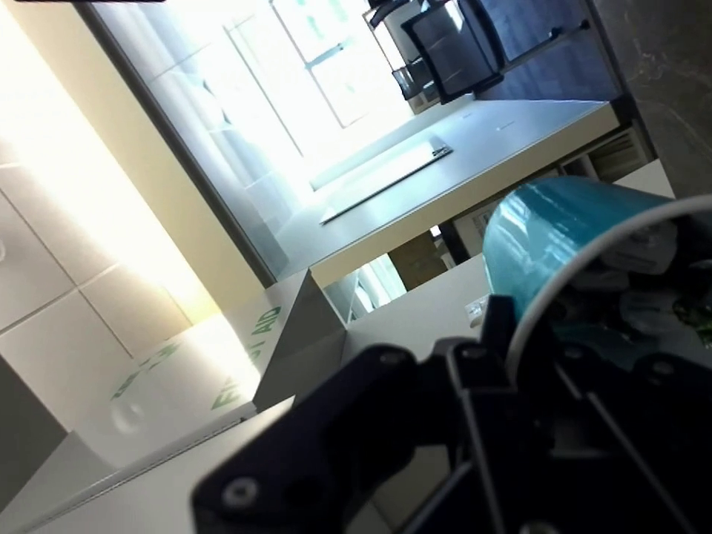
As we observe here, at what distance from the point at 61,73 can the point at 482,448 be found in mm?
3423

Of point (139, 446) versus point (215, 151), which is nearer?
point (139, 446)

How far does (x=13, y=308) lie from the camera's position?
233.9 cm

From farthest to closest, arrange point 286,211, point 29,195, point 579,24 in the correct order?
point 286,211 → point 29,195 → point 579,24

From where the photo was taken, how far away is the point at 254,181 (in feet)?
13.50

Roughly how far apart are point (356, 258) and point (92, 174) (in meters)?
1.58

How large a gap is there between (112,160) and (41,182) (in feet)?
1.48

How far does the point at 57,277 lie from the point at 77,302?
0.466 ft

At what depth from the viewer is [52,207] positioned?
2784 millimetres

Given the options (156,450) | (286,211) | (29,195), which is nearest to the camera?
(156,450)

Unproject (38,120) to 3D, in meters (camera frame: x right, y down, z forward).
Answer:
(-1.619, -0.752, 2.953)

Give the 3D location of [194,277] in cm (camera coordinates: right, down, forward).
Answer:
(-97.3, 6.5, 341.2)

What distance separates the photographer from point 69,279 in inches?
105.70

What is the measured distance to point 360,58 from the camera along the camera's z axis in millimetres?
5321

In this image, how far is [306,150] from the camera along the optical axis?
568.7 cm

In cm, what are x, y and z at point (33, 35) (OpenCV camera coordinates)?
(-161.9, -116.7, 290.9)

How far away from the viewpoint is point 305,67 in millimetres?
5385

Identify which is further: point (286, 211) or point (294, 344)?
point (286, 211)

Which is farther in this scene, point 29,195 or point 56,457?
point 29,195

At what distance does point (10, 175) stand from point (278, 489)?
3.01 m

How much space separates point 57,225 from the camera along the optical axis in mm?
2760

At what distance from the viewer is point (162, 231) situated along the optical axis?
10.876 ft

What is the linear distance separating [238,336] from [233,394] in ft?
0.71
